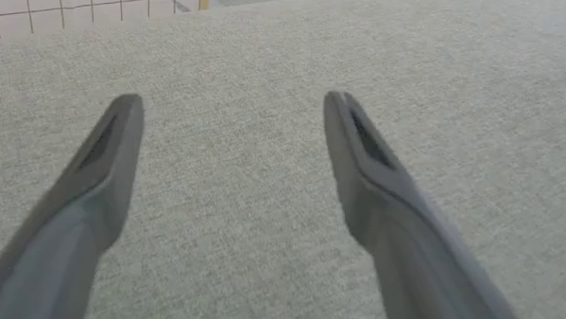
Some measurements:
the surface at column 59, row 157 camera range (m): 0.162
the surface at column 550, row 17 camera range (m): 0.345
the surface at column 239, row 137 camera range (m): 0.187
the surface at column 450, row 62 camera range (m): 0.267
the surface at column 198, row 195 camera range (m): 0.162
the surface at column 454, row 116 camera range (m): 0.224
